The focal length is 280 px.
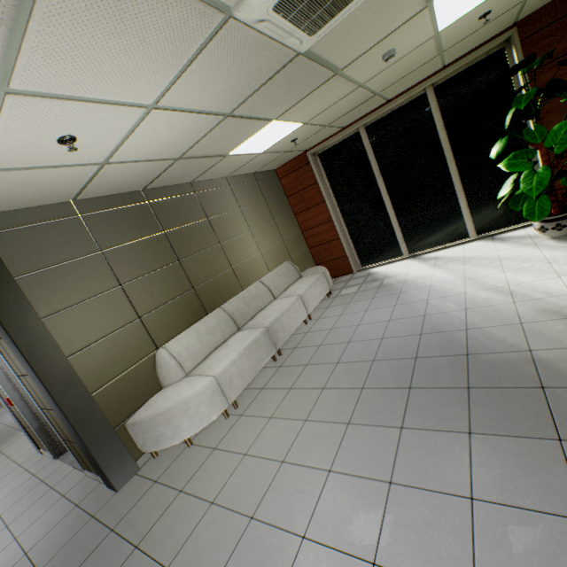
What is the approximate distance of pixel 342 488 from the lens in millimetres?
2148

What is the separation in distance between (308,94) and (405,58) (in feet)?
4.97

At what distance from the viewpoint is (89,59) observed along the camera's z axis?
165 cm

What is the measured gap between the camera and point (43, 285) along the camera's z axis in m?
3.15

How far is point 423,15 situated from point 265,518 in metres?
4.90

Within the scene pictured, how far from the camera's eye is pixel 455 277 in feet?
15.4

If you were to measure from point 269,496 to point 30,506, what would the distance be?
12.1 ft

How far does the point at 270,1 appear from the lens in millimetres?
1753

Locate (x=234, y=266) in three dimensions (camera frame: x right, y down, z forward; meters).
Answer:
(-0.96, -0.34, 5.51)

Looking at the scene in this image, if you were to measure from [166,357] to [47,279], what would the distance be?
5.43 ft

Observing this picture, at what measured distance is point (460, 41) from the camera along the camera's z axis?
4.18 meters

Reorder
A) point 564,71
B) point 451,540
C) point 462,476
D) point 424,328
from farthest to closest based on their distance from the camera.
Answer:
1. point 564,71
2. point 424,328
3. point 462,476
4. point 451,540

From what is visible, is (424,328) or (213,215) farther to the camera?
(213,215)

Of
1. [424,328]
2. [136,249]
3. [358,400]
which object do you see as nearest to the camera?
[358,400]

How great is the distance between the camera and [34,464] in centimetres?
486

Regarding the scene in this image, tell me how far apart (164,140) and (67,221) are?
63.7 inches

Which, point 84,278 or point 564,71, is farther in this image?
point 564,71

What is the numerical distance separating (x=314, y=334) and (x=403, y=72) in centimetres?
441

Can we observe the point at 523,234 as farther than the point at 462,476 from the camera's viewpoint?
Yes

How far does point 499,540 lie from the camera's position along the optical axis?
1.51 meters

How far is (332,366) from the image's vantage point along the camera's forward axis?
377 centimetres

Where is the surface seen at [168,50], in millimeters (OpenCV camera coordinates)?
(-749, -1524, 1851)

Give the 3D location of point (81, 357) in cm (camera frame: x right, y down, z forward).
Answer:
(-233, 85, 328)
